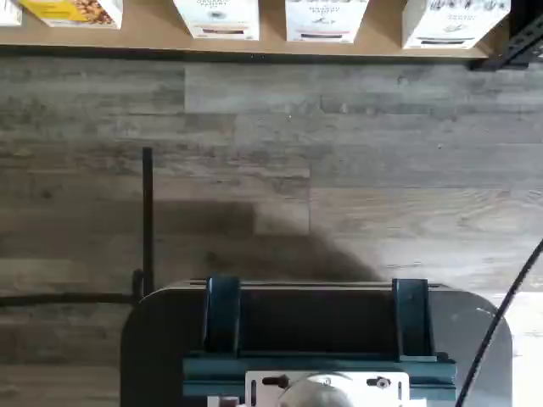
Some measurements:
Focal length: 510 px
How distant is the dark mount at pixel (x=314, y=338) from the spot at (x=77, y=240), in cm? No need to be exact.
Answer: Looks like 57 cm.
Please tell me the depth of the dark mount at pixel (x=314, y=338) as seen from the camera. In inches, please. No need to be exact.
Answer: Roughly 25 in from the viewpoint.
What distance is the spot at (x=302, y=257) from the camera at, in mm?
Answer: It's about 992 mm away.
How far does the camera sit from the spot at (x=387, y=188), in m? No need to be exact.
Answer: Approximately 0.99 m.
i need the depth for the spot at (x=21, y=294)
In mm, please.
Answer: 1005 mm from the camera.
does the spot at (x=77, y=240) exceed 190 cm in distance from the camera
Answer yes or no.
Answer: No
